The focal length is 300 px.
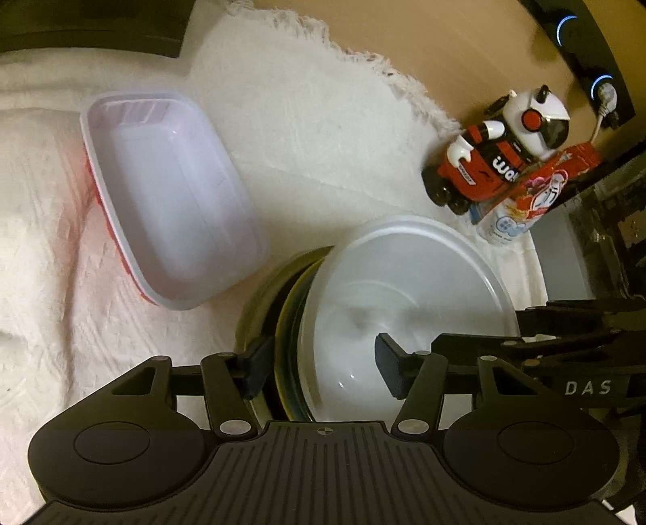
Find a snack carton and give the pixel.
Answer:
(533, 194)

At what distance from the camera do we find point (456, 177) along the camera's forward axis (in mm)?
377

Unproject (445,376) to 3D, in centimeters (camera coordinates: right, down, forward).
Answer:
(3.8, 3.4, 8.6)

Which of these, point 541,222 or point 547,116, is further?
point 541,222

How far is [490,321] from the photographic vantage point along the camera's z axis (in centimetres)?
17.8

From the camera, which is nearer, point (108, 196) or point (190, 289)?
point (108, 196)

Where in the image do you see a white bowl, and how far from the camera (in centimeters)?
(404, 291), 19.4 centimeters

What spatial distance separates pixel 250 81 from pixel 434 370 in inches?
11.94

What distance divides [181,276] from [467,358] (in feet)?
0.668

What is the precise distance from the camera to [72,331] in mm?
157

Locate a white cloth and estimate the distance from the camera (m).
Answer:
(303, 133), 0.308 m

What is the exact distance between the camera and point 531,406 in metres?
0.058

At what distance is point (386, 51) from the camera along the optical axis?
31.2 cm

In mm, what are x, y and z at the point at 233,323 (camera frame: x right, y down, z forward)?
(-71, 43, 228)

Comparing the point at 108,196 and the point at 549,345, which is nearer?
the point at 549,345

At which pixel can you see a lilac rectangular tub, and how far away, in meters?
(170, 194), 0.227 meters

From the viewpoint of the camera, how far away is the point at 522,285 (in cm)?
47.3

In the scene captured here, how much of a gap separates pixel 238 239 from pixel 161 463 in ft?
0.714

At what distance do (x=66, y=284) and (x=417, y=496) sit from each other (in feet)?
0.753

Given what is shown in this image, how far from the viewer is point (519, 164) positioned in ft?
1.040

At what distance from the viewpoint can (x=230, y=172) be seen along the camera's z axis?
0.781 ft
